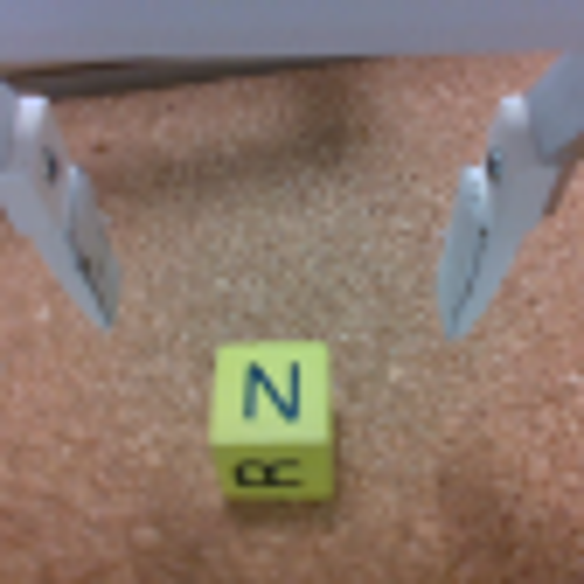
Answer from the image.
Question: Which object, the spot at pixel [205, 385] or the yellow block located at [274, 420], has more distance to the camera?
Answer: spot at pixel [205, 385]

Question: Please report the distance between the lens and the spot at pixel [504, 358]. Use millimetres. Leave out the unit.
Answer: 254

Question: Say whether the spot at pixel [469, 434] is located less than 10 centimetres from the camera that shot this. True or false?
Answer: False

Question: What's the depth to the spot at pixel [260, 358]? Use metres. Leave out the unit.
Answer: 0.218

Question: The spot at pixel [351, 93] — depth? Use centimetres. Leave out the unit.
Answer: 36.2

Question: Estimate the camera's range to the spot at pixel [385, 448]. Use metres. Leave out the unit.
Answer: 0.234

